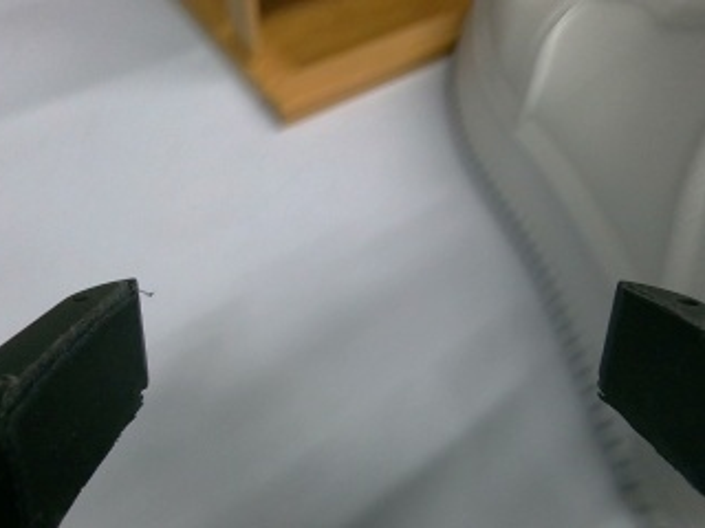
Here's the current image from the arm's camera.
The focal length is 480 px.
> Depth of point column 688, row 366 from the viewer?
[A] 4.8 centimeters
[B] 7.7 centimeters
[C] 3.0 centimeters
B
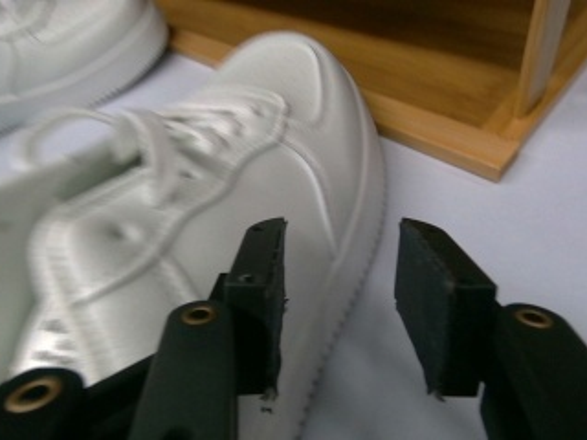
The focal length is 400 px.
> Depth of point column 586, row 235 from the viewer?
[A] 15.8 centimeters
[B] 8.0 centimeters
A
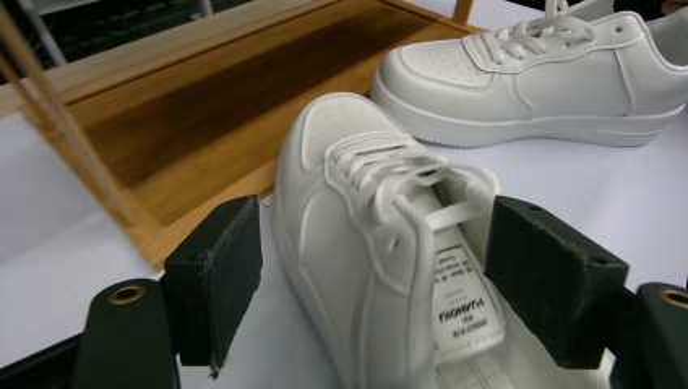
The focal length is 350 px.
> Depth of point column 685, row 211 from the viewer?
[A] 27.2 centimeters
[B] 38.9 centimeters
A
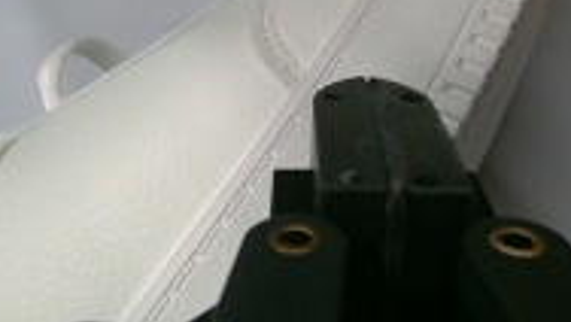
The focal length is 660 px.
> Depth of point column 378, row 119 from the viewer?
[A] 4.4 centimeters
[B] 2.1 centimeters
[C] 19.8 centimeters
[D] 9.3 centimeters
D
